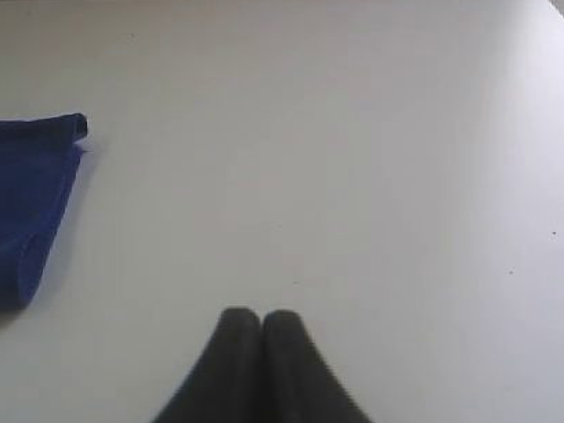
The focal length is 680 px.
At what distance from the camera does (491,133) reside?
47.5 centimetres

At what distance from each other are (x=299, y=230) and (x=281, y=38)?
27.3 centimetres

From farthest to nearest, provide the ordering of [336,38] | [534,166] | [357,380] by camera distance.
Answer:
[336,38], [534,166], [357,380]

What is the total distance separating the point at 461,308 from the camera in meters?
0.344

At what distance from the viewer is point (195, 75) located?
551 mm

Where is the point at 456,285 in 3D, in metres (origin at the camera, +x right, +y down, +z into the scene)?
(0.090, 0.038, 0.357)

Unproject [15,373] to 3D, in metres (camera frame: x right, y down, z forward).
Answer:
(-0.122, 0.074, 0.313)

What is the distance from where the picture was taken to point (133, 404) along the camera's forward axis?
30.0 centimetres

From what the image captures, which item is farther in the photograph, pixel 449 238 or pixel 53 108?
pixel 53 108

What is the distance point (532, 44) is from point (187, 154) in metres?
0.324

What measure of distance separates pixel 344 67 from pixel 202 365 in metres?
0.488

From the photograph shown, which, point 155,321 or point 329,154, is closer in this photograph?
point 155,321

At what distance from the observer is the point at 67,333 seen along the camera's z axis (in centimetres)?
33.2

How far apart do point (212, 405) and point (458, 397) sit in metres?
0.240

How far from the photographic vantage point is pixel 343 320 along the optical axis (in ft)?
1.110

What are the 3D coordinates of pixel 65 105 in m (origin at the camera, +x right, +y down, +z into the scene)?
(-0.166, -0.081, 0.514)

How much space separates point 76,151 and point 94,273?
115 mm

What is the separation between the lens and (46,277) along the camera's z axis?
36.4 centimetres

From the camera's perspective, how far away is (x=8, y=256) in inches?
13.48

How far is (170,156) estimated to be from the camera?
0.455 meters

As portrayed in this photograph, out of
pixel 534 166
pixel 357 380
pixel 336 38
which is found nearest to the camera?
pixel 357 380

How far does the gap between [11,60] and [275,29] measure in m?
0.235
